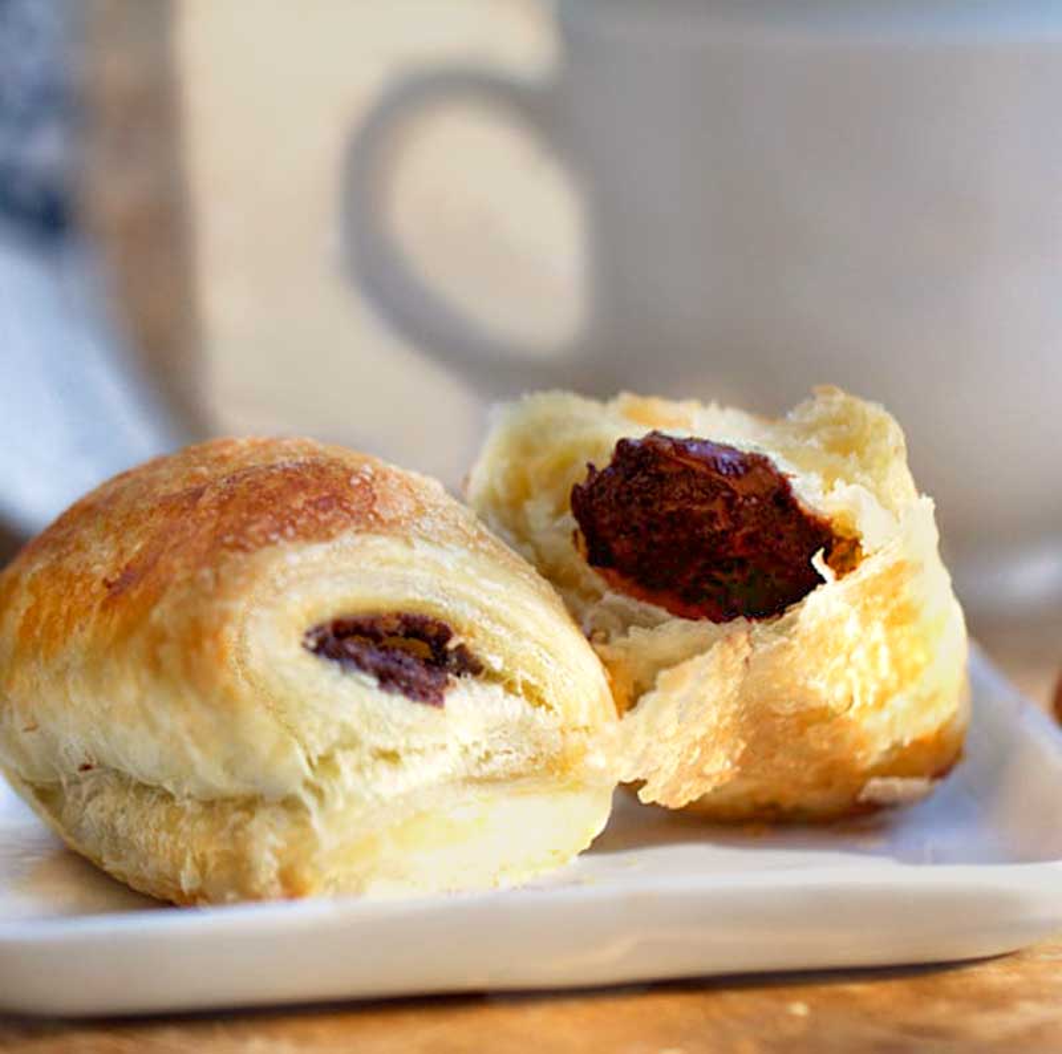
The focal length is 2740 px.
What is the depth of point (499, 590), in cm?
30.6
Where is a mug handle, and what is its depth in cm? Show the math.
Position in the image: (392, 258)
Edge pixels: (418, 72), (477, 385)
Size in pixels = sqrt((477 - 418)^2 + (385 - 72)^2) = 319 px
Real size ≈ 5.4 cm
Depth = focal length * real size / size in pixels = 2740 * 5.4 / 319 = 46.4 cm
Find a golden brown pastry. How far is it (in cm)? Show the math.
Position in the image: (742, 595)
Edge pixels: (523, 400), (945, 770)
Size in pixels = sqrt((945 - 523)^2 + (770 - 400)^2) = 561 px
Real size ≈ 6.6 cm
Depth = focal length * real size / size in pixels = 2740 * 6.6 / 561 = 32.2 cm
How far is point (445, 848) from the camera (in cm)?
29.7
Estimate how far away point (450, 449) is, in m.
0.482
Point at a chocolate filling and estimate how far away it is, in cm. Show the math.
Position in the image: (701, 530)
Edge pixels: (571, 495), (850, 567)
Size in pixels = sqrt((850 - 571)^2 + (567 - 495)^2) = 288 px
Real size ≈ 3.3 cm
Depth = focal length * real size / size in pixels = 2740 * 3.3 / 288 = 31.4 cm
